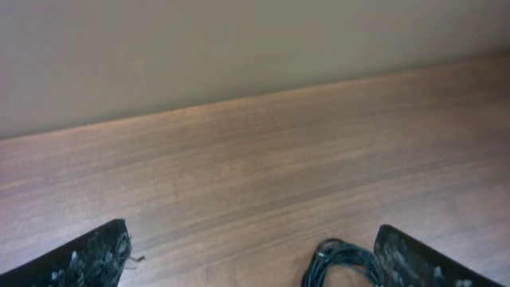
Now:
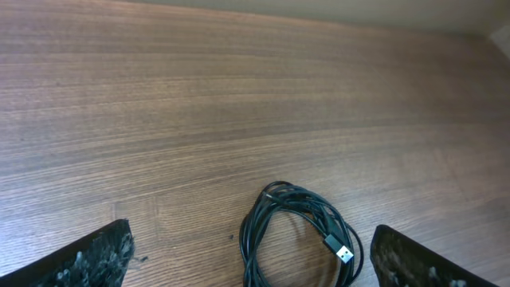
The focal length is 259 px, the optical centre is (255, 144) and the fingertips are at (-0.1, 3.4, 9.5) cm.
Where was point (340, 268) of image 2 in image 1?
out of view
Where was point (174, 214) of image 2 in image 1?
[249, 275]
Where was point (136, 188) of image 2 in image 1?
[219, 255]
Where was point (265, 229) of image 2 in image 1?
[322, 283]
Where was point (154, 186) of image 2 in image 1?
[231, 253]
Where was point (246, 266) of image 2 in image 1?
out of view
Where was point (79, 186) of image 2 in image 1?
[180, 256]
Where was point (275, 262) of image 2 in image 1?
out of view
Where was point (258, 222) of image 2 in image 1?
[316, 278]
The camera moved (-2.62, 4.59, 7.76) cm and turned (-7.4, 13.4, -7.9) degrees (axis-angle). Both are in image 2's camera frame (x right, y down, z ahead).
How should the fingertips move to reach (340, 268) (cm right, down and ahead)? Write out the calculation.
Same point in image 1: out of view, so can't triangulate
Depth by eye ≈ 27.0 cm
Right of the camera ≈ 9.0 cm
Down from the camera ≈ 13.1 cm
Offset = (right, down, depth) - fingertips = (9.0, 13.1, 27.0) - (-0.1, 3.4, 9.5) = (9.1, 9.7, 17.5) cm
Would closing now pinch that exact spot? no
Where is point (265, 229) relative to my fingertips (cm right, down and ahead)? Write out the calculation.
Same point in image 1: (322, 283)
Lens distortion: small
With the camera's turn undone = (322, 283) rotated by (7.4, -13.4, 7.9) degrees = (242, 243)
Disparity in x = 242 - 265 = -23 px
Pixels from centre = 242 - 255 = -13 px
Depth = (focal length · move right - pixels from centre · move ahead) / disparity = (259 · (-2.62) - (-13) · 7.76) / (-23) = (-678.58 - (-100.88)) / (-23) = -577.7 / (-23) = 25.1 cm
Right of the camera = (x - centre x) · depth / focal length = (265 - 255) · 25.1 / 259 = 1.0 cm
Down from the camera = (y - centre y) · depth / focal length = (229 - 144) · 25.1 / 259 = 8.2 cm
Offset = (right, down, depth) - fingertips = (1.0, 8.2, 25.1) - (-0.1, 3.4, 9.5) = (1.1, 4.8, 15.6) cm
Would closing now pinch that exact spot? no
